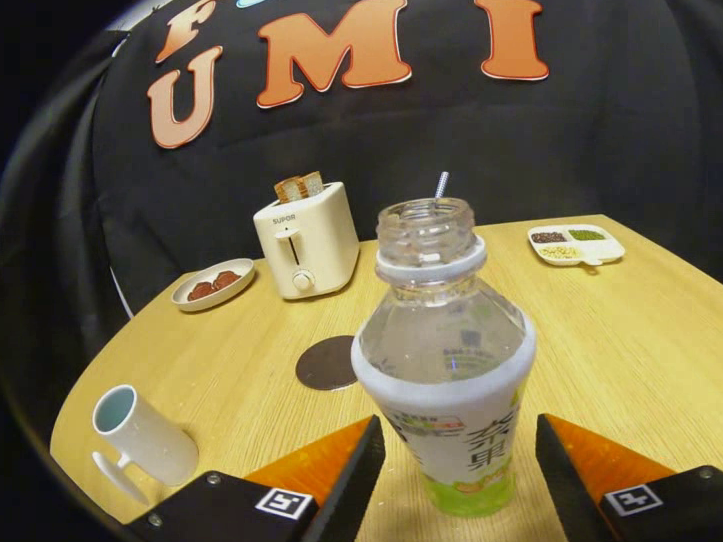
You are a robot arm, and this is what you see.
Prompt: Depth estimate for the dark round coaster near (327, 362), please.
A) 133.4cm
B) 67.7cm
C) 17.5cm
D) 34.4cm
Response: D) 34.4cm

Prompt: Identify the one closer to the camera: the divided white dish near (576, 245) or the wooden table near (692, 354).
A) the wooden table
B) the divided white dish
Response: A) the wooden table

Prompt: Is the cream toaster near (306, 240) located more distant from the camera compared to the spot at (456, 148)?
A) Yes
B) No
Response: B) No

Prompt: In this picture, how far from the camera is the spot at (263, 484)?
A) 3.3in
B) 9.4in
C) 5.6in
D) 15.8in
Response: A) 3.3in

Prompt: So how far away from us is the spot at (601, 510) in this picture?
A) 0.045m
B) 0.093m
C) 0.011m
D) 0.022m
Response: A) 0.045m

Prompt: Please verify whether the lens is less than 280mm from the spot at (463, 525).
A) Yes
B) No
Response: A) Yes

